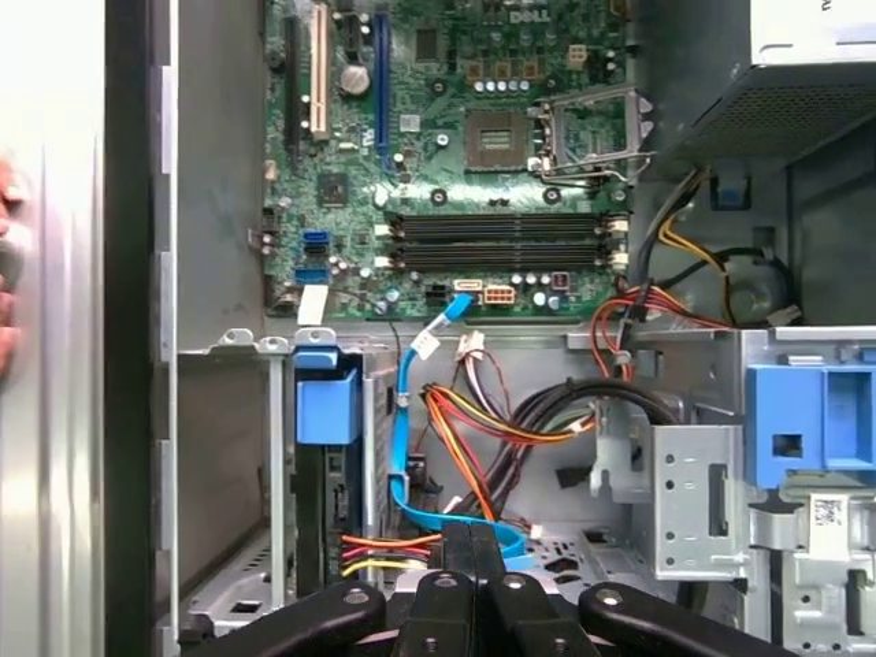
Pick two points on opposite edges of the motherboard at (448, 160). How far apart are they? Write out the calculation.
Real span ≈ 24.2 cm
Endpoints: (266, 160), (634, 160)
Apparent span = 634 - 266 = 368 px
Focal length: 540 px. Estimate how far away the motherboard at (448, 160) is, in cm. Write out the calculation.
Distance = focal length * real span / apparent span = 540 * 24.2 / 368 = 35.5 cm
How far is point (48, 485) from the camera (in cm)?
39.3
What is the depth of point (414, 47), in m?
0.36
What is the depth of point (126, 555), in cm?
21.1
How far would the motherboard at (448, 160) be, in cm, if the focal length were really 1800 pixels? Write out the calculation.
Distance = focal length * real span / apparent span = 1800 * 24.2 / 368 = 118.4 cm
